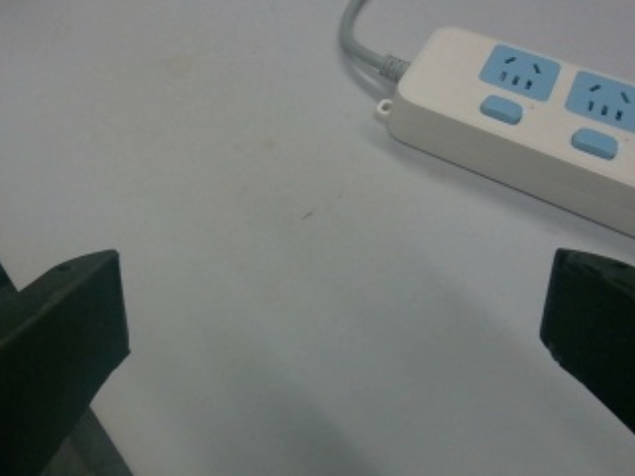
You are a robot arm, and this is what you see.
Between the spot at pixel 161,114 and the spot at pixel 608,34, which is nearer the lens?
The spot at pixel 161,114 is nearer the lens.

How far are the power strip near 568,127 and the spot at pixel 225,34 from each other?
Roughly 0.207 m.

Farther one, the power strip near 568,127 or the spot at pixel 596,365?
The power strip near 568,127, by depth.

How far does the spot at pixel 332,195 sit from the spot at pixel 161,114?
0.109 m

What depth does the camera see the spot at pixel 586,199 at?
0.202 m.

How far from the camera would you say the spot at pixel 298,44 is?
0.275 m from the camera.

